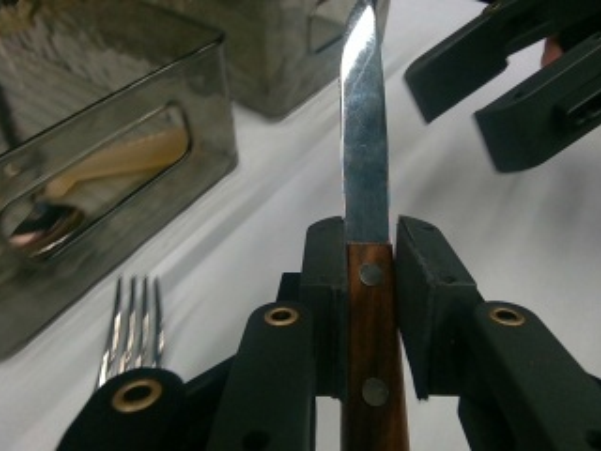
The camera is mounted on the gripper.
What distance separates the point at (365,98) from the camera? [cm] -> About 11.6 centimetres.
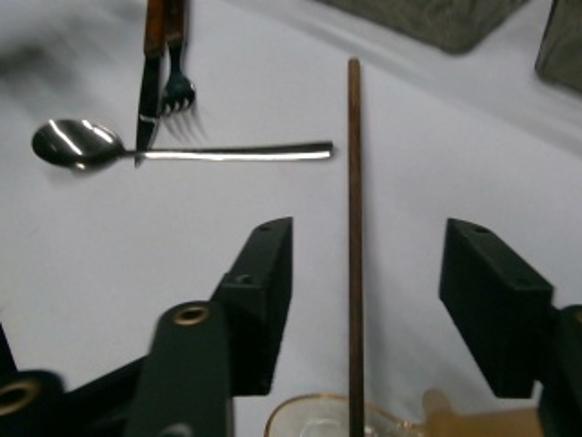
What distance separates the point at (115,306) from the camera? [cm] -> About 18.9 centimetres.
